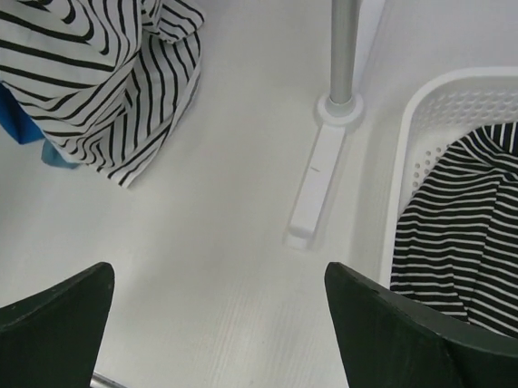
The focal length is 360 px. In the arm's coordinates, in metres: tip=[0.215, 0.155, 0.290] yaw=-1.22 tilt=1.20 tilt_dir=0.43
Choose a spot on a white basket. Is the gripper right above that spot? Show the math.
White basket: at (464, 100)
Spot straight below the gripper: (269, 313)
Gap right in the image: about 0.223 m
Gap up in the image: about 0.217 m
Image right, in the arm's axes = (cos(yaw), sin(yaw)) = (cos(-1.22), sin(-1.22)) = (0.344, -0.939)
Image up, in the arm's axes = (-sin(yaw), cos(yaw)) = (0.939, 0.344)
Move = gap right * image right + gap up * image up = 0.223 * (0.344, -0.939) + 0.217 * (0.939, 0.344) = (0.280, -0.135) m
New position = tip + move = (0.215, 0.155) + (0.280, -0.135) = (0.495, 0.020) m
Length of the move = sqrt(0.280^2 + (-0.135)^2) = 0.311 m
Lined up (within 0.02 m)? 0.311 >= 0.02, so no
